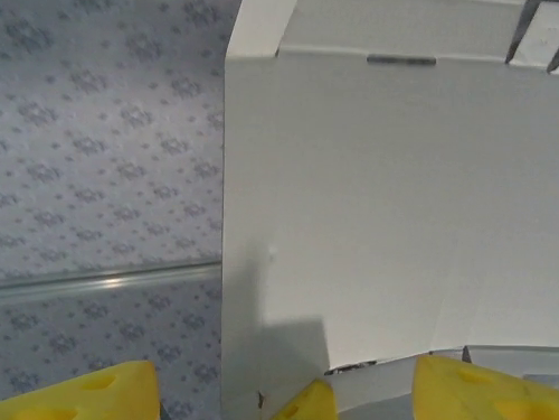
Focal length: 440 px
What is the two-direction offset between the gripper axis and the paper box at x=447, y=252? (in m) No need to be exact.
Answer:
right by 0.10 meters, then down by 0.07 meters
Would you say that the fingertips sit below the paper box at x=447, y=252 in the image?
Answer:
yes
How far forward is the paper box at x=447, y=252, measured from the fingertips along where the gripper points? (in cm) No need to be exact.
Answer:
approximately 17 centimeters
